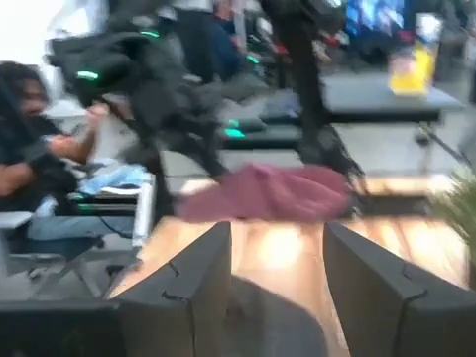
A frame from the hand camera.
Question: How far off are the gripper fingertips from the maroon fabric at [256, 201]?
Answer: Approx. 11.2 inches

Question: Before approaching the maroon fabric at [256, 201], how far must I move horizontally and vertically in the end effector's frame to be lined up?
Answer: Left by 0.2 inches, down by 4.2 inches

